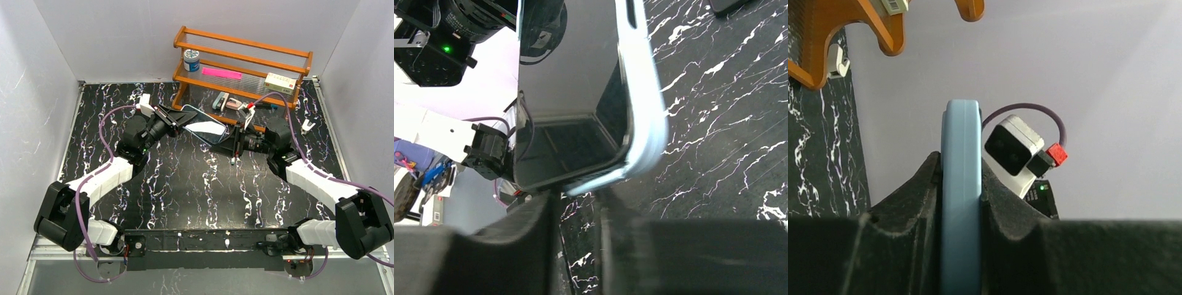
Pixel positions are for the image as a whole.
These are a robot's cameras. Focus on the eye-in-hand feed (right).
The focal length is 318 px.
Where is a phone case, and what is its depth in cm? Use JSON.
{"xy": [960, 141], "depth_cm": 10.6}
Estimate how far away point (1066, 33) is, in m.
0.699
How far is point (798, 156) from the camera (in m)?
0.482
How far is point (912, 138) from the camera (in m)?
0.755
